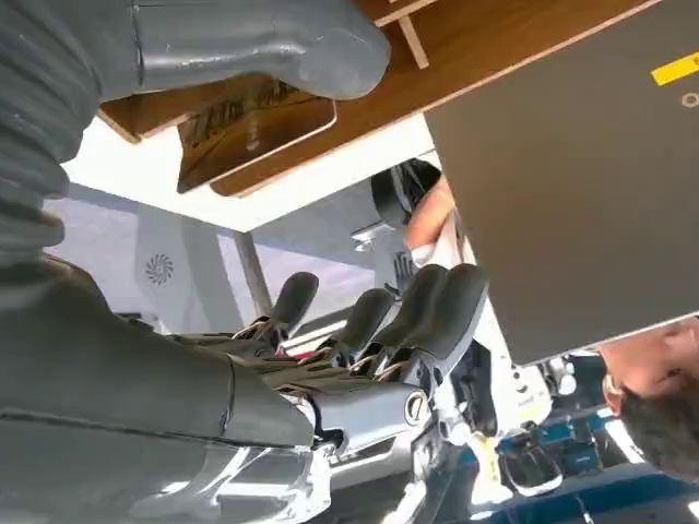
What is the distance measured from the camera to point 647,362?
569 millimetres

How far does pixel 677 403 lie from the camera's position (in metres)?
0.536

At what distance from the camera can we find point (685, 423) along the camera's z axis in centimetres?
52.6

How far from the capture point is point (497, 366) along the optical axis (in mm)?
1860

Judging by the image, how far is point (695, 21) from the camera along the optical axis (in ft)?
0.905

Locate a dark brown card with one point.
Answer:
[250,124]

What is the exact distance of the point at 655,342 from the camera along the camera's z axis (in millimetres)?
565

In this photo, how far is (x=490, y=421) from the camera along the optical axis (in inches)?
72.39

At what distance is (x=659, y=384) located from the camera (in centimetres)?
55.5
